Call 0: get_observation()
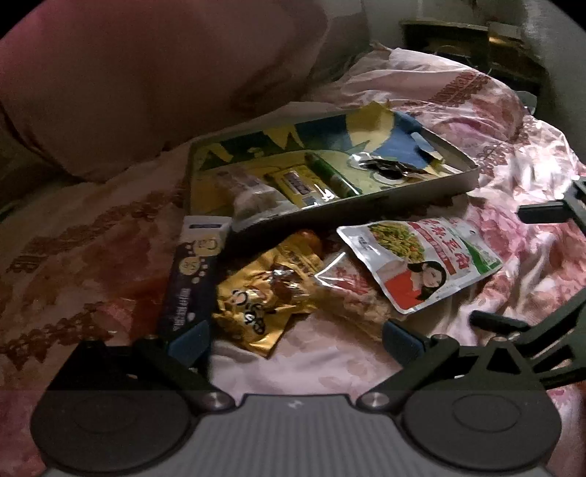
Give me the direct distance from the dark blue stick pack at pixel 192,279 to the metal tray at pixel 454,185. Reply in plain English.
I get 29.8 centimetres.

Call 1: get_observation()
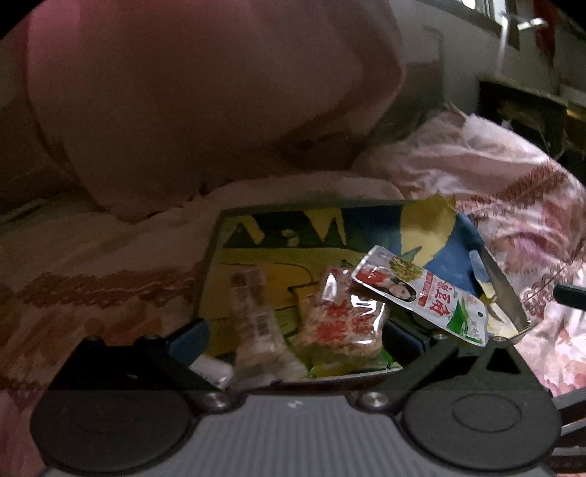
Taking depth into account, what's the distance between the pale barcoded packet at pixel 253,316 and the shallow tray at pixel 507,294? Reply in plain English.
Around 29.1 centimetres, point to point.

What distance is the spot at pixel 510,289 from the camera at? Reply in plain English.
24.6 centimetres from the camera.

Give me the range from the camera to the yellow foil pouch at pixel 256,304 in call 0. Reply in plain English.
About 19.1 centimetres from the camera.

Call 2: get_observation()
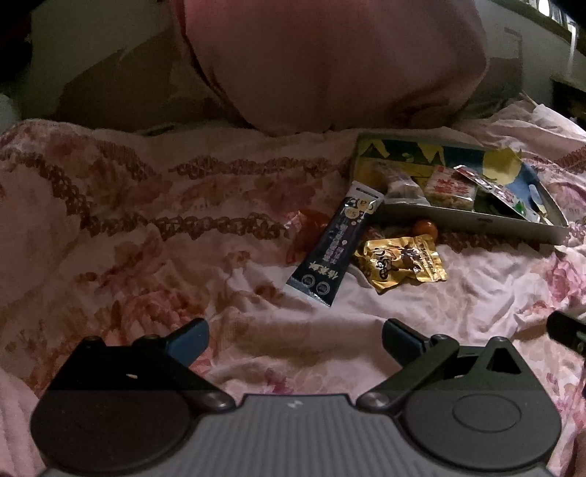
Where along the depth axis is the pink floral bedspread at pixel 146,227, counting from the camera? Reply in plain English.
The camera is 35.8 centimetres from the pink floral bedspread at pixel 146,227.

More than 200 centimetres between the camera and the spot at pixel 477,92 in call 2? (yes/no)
no

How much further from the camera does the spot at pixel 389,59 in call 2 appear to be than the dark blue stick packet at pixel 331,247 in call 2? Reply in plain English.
I'd say 28.5 centimetres.

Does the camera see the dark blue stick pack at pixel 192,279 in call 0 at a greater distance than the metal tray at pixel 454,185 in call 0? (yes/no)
no

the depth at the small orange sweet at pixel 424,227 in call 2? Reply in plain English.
Approximately 29.9 centimetres.

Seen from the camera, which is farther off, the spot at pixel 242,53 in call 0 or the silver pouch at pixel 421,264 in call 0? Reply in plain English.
Probably the spot at pixel 242,53 in call 0.

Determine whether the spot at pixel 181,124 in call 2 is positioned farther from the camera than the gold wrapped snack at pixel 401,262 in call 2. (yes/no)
yes

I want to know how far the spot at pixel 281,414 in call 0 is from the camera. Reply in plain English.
Around 5.6 centimetres.

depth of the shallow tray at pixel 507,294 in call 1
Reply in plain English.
Its depth is about 25.1 centimetres.

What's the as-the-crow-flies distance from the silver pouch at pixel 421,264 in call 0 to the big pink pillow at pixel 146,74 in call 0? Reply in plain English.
Close to 65.7 centimetres.

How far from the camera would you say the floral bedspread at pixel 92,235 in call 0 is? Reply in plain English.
28.7 centimetres, roughly.

